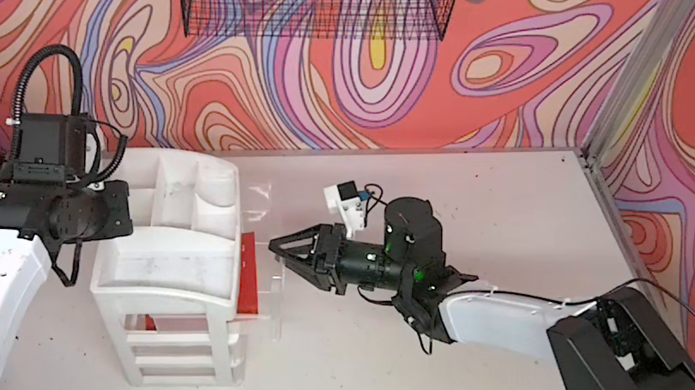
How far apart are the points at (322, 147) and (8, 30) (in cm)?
60.8
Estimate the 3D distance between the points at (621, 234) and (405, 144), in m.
0.429
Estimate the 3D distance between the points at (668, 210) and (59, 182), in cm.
97.9
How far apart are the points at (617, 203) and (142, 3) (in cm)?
94.8
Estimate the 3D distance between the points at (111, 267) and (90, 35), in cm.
46.3
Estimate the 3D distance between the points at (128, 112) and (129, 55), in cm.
12.8
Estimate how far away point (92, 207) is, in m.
0.674
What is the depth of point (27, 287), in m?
0.523
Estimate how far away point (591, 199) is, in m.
1.170
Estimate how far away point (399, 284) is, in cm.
75.5
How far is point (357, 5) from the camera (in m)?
1.040
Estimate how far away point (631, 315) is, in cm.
53.3
